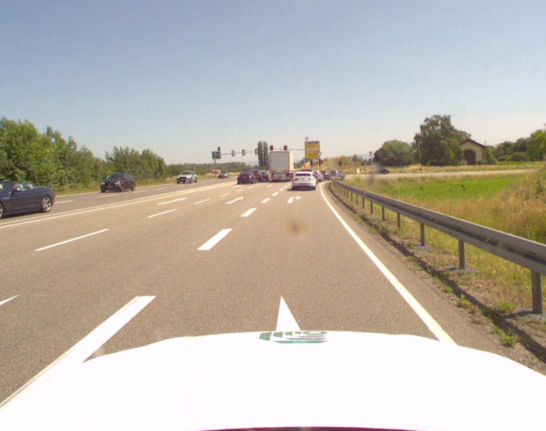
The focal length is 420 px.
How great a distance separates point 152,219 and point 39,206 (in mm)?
6144

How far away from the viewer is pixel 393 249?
809cm

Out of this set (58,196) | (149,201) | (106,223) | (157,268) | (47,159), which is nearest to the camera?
(157,268)

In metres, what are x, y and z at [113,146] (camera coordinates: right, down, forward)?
(-19.31, -8.34, 50.93)

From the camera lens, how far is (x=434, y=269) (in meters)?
6.29

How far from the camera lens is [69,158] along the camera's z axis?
37.7 metres

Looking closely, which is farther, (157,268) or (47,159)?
(47,159)

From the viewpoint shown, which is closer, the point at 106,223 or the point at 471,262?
the point at 471,262

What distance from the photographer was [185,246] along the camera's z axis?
879cm

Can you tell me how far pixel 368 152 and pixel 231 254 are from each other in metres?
62.8

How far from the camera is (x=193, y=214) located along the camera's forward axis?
1550 cm

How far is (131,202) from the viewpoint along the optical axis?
73.7 feet

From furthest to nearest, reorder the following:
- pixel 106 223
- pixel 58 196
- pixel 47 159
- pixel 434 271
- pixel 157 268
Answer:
pixel 47 159 → pixel 58 196 → pixel 106 223 → pixel 157 268 → pixel 434 271

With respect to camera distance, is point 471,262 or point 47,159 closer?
point 471,262

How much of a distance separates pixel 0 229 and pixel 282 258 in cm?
920

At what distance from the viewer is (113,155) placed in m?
51.7

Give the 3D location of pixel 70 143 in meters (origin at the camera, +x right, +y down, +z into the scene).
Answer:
(-19.56, -6.91, 40.72)

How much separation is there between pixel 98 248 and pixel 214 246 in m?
2.40

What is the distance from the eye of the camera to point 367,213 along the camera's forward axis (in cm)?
1416

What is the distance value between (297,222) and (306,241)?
3.52 metres

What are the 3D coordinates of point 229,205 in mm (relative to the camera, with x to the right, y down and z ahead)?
(-1966, -494, 18996)

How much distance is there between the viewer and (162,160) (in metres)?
61.9

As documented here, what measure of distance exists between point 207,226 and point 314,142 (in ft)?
208
